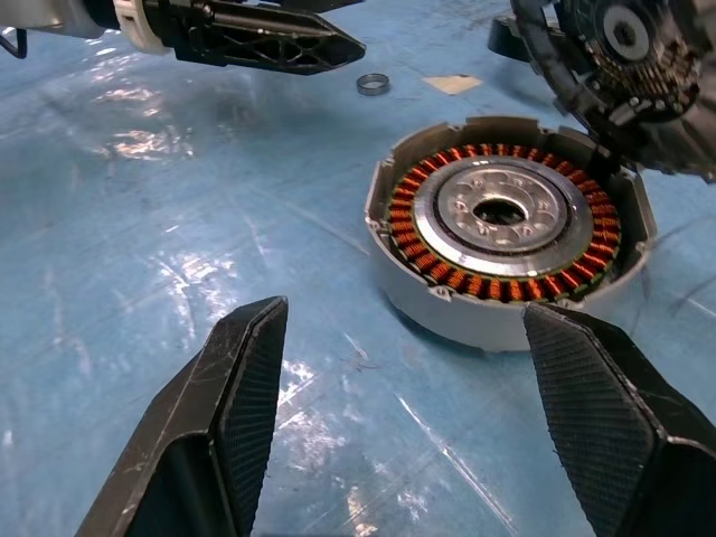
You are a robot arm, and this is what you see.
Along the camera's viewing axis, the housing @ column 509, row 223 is 6.3 inches out.
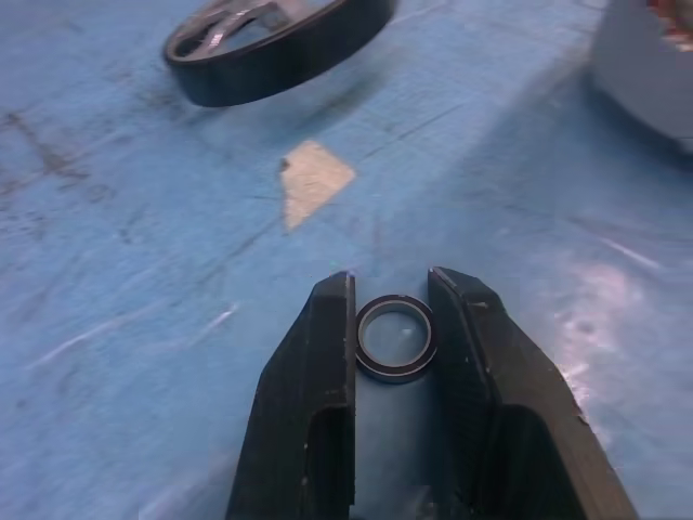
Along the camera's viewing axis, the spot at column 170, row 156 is 5.5 inches out.
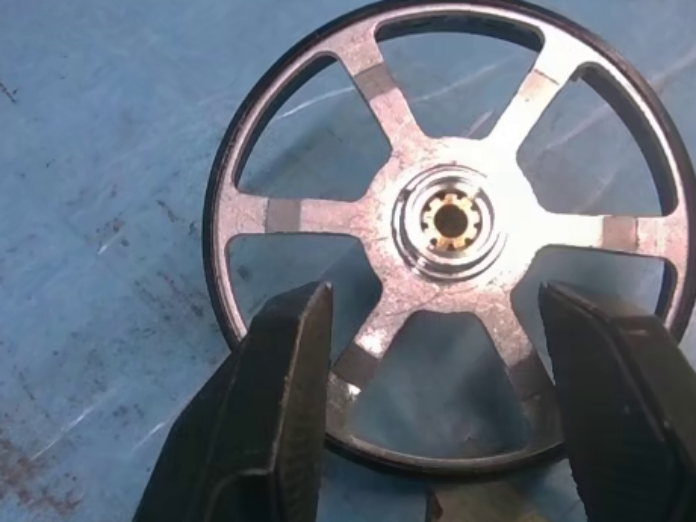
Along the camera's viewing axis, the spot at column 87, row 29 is 6.5 inches out.
